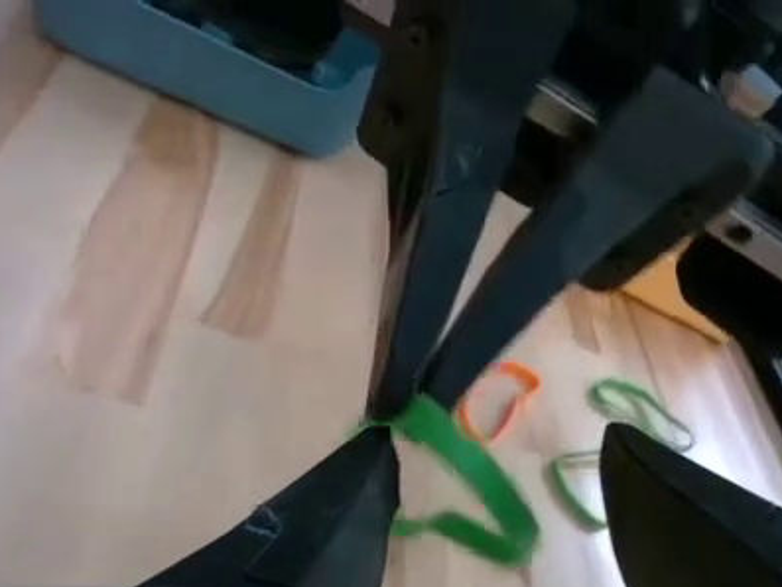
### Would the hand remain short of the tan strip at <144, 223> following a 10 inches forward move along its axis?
nope

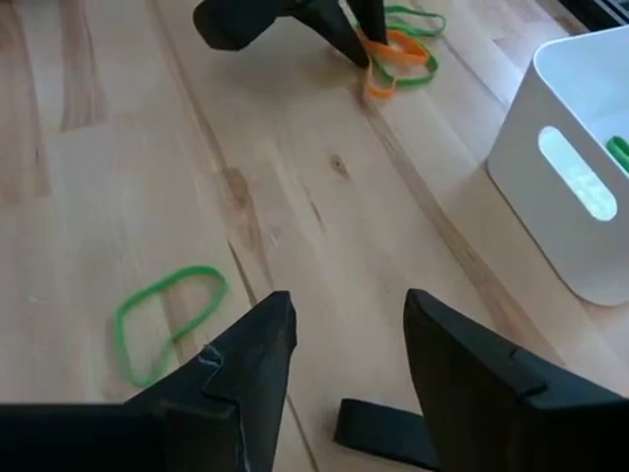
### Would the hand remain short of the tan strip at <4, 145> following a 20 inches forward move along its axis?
nope

